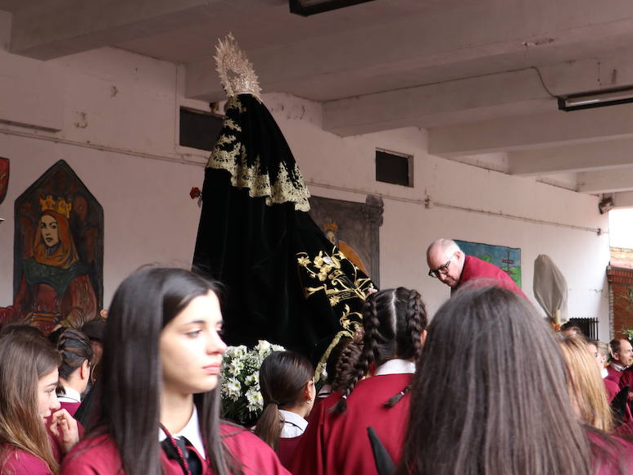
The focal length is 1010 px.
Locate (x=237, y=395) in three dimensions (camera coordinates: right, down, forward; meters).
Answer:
(-0.32, 0.64, 4.04)

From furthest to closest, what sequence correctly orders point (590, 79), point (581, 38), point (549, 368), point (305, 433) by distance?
point (590, 79) → point (581, 38) → point (305, 433) → point (549, 368)

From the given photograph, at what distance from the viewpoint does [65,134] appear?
9.86 meters

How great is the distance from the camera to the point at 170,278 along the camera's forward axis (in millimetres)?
1962

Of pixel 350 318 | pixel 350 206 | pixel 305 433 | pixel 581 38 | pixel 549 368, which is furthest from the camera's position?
pixel 350 206

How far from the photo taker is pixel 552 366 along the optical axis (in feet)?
4.43

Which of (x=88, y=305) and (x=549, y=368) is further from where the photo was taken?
(x=88, y=305)

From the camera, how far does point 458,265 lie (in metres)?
4.23

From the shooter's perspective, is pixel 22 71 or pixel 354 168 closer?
pixel 22 71

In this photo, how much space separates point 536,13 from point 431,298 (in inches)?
254

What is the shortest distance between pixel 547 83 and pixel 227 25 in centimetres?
366

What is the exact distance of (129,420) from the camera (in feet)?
6.12

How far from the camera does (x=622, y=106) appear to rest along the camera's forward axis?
41.3 feet

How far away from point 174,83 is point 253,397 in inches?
295

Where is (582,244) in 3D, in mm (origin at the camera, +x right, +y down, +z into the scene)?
(4781, 127, 18114)

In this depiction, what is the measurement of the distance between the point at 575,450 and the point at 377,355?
1722mm

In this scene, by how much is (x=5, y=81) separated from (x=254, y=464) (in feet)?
26.2

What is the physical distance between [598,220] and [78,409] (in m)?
16.0

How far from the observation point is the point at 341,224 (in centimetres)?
1282

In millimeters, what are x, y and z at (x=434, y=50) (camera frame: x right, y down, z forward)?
(1099, -1743, 9427)

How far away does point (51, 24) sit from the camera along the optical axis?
358 inches

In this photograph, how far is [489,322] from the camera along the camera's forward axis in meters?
1.35

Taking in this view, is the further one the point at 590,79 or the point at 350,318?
the point at 590,79
